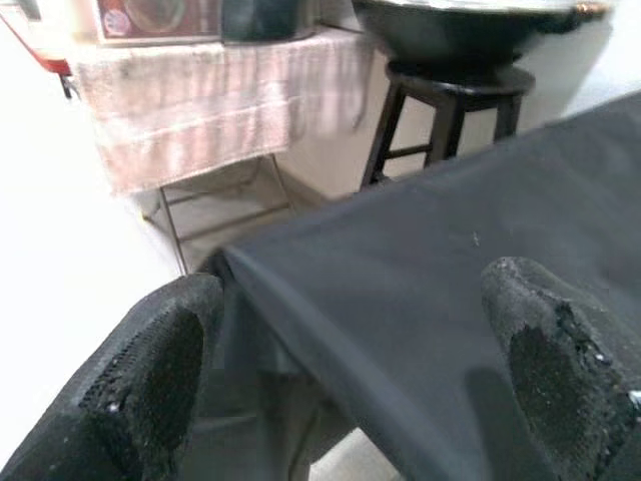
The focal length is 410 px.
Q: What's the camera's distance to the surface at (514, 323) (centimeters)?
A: 8.5 cm.
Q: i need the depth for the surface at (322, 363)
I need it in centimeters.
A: 17.7 cm.
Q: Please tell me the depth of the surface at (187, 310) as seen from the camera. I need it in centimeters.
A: 8.2 cm.
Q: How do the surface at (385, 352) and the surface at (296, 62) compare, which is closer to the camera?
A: The surface at (385, 352).
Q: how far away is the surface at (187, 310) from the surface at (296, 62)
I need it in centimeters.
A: 82.7 cm.
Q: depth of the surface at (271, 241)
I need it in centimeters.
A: 22.1 cm.
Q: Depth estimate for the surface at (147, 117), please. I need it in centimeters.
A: 67.8 cm.
